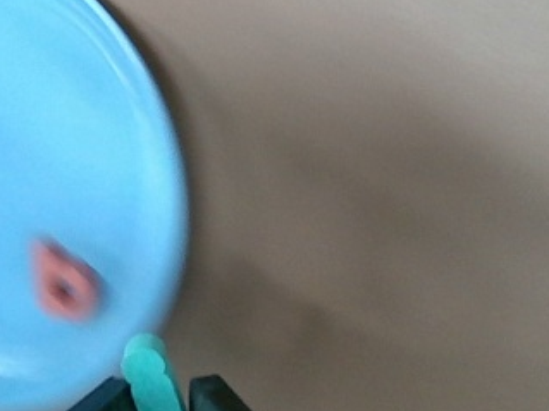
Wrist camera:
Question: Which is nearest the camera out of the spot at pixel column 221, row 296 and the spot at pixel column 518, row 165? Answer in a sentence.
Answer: The spot at pixel column 518, row 165 is in front.

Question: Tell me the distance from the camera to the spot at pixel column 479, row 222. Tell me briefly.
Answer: 0.243 metres from the camera.

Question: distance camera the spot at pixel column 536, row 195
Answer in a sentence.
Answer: The spot at pixel column 536, row 195 sits about 0.237 metres away.

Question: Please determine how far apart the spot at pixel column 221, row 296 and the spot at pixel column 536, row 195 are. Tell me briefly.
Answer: Around 0.122 metres, point to point.

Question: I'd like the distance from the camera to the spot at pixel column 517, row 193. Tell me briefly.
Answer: Somewhere near 0.238 metres.

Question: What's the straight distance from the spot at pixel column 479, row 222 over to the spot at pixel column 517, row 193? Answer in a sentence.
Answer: My estimate is 0.016 metres.

